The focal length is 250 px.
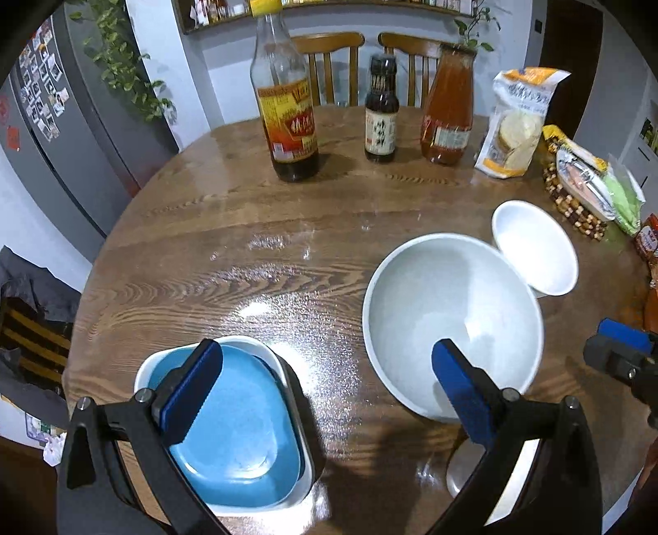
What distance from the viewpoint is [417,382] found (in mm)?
180

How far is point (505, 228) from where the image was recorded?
23.3cm

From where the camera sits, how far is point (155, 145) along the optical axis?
0.94 metres

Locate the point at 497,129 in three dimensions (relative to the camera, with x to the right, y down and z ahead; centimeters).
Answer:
(23.4, -19.6, 25.5)

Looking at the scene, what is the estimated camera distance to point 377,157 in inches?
12.88

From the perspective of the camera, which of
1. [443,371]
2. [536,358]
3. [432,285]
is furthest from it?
[432,285]

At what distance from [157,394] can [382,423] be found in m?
0.16

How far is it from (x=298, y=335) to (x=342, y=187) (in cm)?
19.2

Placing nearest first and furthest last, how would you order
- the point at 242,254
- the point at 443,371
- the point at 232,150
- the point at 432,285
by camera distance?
the point at 443,371, the point at 432,285, the point at 242,254, the point at 232,150

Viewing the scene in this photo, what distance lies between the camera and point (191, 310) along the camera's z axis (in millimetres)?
232

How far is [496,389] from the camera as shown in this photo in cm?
6.6

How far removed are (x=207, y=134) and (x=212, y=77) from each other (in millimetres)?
901

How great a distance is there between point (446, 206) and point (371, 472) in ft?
0.97

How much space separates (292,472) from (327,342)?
112 millimetres

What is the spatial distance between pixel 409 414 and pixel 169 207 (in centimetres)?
41.0

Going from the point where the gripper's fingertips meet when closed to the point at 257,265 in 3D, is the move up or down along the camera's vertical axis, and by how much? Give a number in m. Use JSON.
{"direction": "up", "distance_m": 0.039}

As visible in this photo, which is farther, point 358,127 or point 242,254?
point 358,127

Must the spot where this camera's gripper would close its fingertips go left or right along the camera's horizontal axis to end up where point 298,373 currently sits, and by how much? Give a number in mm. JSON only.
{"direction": "left", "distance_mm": 26}

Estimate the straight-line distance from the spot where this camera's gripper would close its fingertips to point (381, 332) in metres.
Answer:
0.05

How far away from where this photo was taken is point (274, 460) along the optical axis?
0.14m

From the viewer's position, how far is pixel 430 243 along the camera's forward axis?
18.7 cm

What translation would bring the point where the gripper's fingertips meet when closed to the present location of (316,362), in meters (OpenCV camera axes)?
(-0.011, 0.042, 0.069)

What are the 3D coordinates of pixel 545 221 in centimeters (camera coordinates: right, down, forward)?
(24.6, -5.5, 20.8)

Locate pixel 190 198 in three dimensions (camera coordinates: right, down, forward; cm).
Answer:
(-21.3, -10.8, 33.1)

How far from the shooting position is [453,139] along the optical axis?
28.3 cm

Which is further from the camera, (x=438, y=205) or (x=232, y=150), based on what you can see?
(x=232, y=150)

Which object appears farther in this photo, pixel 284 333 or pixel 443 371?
pixel 284 333
